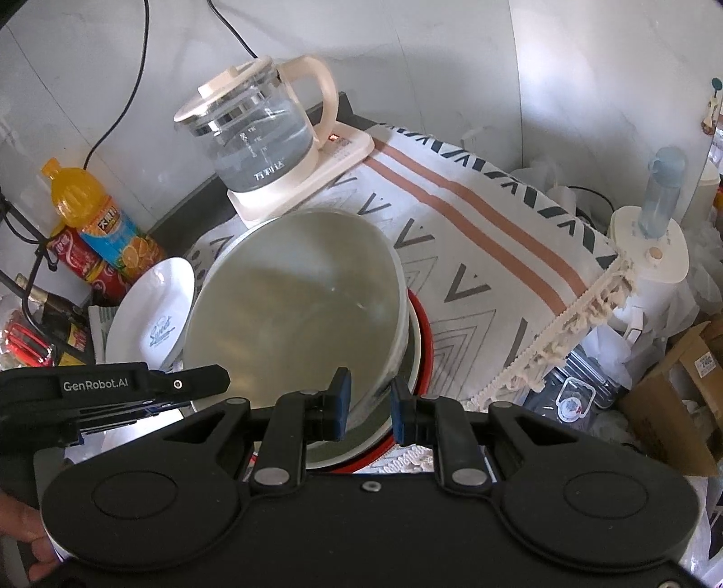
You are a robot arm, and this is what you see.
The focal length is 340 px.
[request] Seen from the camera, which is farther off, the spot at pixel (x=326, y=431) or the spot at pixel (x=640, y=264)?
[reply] the spot at pixel (x=640, y=264)
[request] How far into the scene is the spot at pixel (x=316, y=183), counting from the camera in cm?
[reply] approximately 45.6 centimetres
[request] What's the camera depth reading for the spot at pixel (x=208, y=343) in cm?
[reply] approximately 19.8 centimetres
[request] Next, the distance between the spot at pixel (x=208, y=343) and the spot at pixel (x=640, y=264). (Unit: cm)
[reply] approximately 73.5 centimetres
